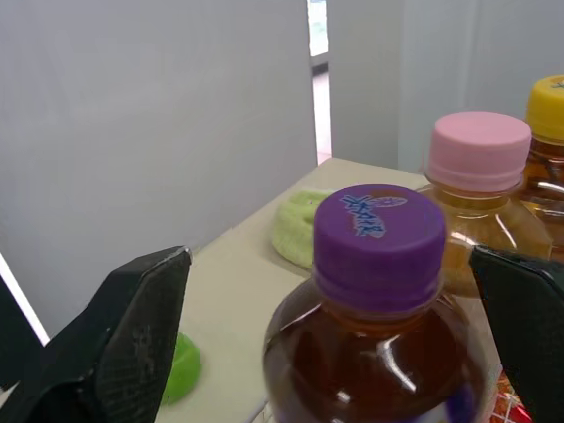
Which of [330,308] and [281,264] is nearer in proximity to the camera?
[330,308]

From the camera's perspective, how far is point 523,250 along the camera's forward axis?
0.124m

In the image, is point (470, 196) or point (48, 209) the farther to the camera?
point (48, 209)

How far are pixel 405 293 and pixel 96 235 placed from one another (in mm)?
610

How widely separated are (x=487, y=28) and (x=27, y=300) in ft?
3.294

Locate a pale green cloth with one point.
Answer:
[302, 226]

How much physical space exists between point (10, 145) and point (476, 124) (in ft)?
1.777

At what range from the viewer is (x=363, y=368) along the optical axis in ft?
0.271

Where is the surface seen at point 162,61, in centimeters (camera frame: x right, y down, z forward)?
(-18.0, -22.7, 60.5)

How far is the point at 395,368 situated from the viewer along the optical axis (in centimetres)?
8.3

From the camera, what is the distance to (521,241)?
0.125m

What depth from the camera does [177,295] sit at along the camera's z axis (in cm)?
8.8

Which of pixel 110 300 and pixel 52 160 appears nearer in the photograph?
pixel 110 300

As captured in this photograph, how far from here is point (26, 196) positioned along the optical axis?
520mm

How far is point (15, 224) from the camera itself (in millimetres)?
521

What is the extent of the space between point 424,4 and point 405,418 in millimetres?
894

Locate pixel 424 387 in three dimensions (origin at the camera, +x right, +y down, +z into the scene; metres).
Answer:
(0.032, 0.039, 0.084)

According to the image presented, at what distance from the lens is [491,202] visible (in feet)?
0.395
